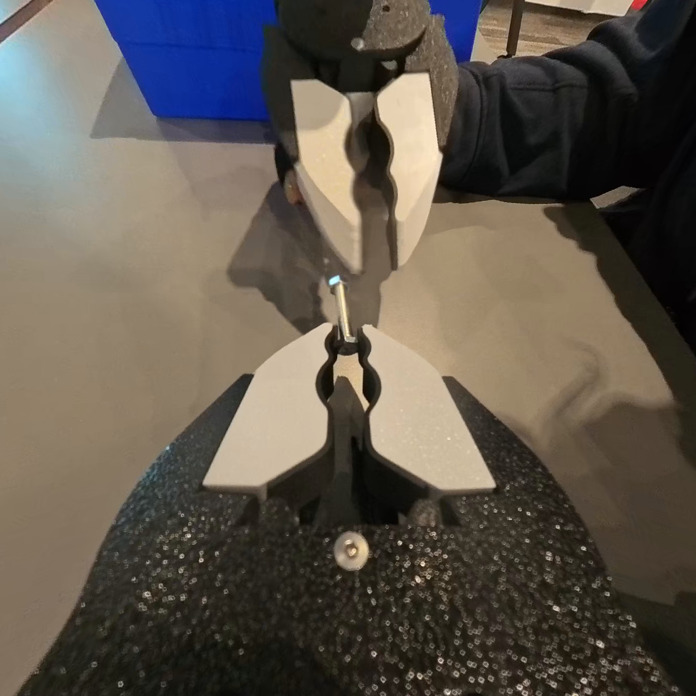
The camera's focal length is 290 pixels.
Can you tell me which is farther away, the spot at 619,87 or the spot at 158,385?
spot at 619,87
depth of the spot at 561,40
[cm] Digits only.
253
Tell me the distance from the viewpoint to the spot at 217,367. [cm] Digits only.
16
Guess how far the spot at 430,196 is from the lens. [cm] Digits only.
14
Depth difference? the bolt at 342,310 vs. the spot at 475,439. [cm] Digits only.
6
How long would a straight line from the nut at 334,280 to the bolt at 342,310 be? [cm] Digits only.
2
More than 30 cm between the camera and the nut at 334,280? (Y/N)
N.
